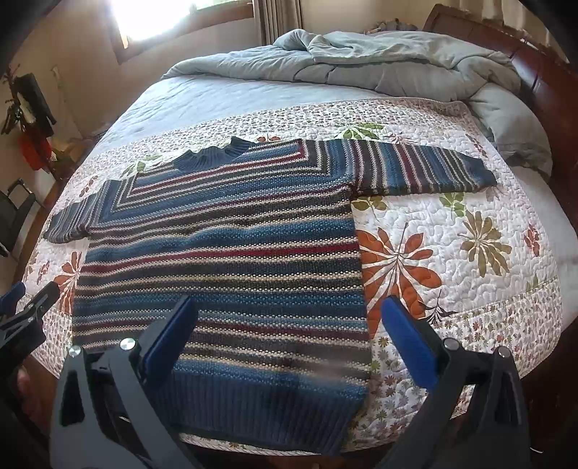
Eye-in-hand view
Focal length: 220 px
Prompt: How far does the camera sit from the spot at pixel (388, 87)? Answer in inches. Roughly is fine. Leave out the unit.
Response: 23

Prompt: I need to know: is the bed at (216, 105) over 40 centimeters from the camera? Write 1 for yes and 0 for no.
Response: 1

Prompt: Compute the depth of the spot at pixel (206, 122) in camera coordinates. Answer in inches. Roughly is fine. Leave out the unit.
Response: 24

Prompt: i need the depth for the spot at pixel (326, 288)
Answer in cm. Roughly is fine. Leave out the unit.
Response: 26

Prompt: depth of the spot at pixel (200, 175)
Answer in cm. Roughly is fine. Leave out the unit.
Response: 41

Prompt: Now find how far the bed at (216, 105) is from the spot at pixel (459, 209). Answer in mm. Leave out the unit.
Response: 839

